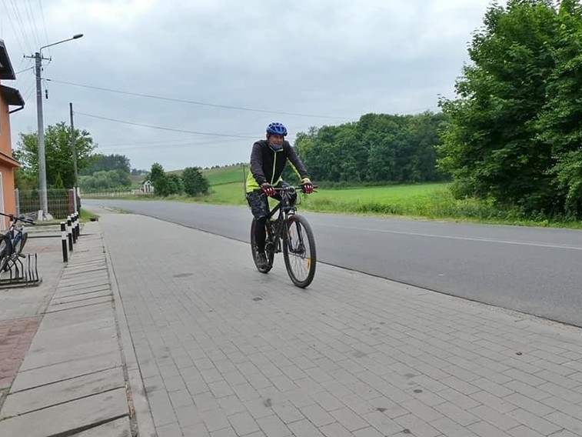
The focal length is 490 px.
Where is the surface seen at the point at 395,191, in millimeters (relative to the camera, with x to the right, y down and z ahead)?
(11120, -2823, 52476)

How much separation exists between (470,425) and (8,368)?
3739 mm

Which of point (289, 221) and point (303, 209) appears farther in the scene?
point (303, 209)

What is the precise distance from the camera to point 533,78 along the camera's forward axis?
17.6 meters

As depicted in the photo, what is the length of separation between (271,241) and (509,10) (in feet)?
54.2

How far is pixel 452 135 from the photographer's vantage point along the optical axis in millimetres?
19567

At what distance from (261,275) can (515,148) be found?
13690mm

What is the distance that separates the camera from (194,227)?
18951 mm

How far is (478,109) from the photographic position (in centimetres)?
1849

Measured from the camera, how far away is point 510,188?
18.4m

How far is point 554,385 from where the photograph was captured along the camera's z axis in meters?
3.27

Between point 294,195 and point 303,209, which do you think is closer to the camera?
point 294,195

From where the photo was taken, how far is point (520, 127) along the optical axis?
17802 millimetres

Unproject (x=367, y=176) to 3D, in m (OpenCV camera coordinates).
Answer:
(12.13, -6.61, 77.82)

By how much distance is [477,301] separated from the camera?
558 cm

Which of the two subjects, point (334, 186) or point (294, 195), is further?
point (334, 186)

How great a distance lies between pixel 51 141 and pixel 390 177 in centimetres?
5331

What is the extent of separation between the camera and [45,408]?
11.1 ft

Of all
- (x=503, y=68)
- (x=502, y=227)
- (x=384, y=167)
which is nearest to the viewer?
(x=502, y=227)

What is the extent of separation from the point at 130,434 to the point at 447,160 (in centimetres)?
1928

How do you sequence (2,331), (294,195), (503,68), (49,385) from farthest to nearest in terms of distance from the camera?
(503,68)
(294,195)
(2,331)
(49,385)

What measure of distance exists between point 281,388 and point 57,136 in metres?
36.9

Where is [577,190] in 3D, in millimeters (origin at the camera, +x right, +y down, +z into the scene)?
(8869, -871, 15310)
